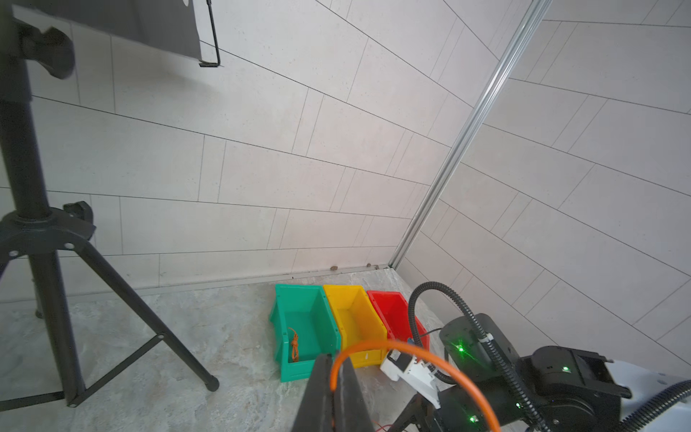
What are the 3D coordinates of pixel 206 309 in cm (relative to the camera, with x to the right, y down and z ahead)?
(-27.6, 16.5, 51.5)

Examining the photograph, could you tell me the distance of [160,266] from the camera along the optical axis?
528 mm

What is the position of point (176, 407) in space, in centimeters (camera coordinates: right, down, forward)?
(-24.5, 26.0, 37.0)

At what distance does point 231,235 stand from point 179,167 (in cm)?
17.8

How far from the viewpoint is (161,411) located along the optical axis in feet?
1.180

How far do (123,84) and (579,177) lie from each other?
0.923m

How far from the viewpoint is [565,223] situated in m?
0.591

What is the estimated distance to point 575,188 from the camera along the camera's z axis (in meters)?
0.578

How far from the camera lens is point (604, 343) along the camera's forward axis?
1.755ft

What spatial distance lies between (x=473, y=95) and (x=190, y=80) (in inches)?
28.06

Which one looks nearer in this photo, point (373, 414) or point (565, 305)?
point (373, 414)

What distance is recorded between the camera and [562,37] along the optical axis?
1.958 ft

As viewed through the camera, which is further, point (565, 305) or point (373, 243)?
point (373, 243)

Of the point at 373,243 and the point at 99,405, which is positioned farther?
the point at 373,243

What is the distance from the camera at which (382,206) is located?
2.544 feet

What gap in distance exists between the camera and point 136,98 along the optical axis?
14.64 inches

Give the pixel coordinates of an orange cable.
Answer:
[407,345]

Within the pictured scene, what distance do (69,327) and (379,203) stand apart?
0.679 m
